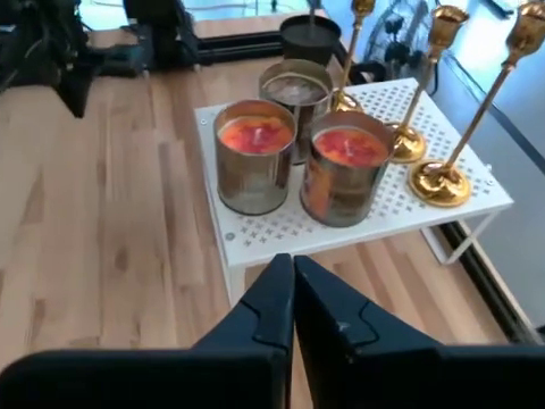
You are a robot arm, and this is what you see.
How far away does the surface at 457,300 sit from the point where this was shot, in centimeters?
50.1 cm from the camera.

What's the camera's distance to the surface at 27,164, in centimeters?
Close to 60.7 cm.

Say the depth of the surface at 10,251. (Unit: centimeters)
That's 51.2 cm.

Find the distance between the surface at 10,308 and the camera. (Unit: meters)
That's 0.465 m.

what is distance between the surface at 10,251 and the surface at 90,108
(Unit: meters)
My estimate is 0.313 m.

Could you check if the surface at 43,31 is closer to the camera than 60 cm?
yes

